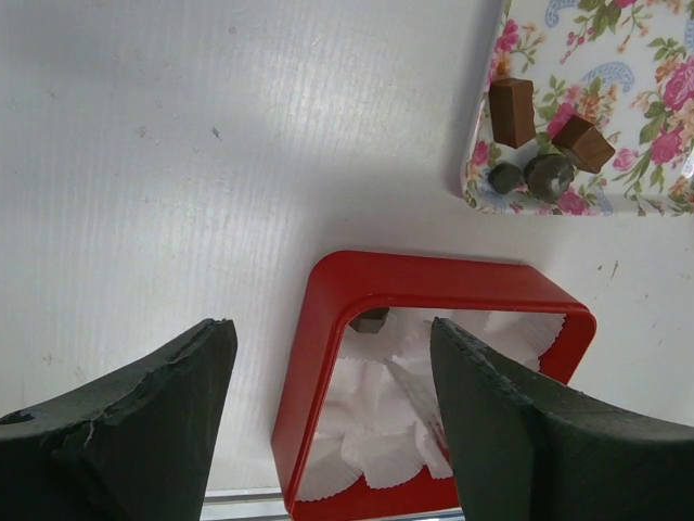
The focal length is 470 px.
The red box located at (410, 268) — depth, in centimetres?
28.9 cm or so.
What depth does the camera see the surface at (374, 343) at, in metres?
Approximately 0.312 m.
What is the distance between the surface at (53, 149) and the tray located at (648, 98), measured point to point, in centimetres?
Just about 34.7 cm.
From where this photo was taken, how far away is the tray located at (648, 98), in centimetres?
30.4 cm, roughly.
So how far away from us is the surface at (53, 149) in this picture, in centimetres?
It's about 21.8 cm away.
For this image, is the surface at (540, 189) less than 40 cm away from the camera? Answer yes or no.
yes
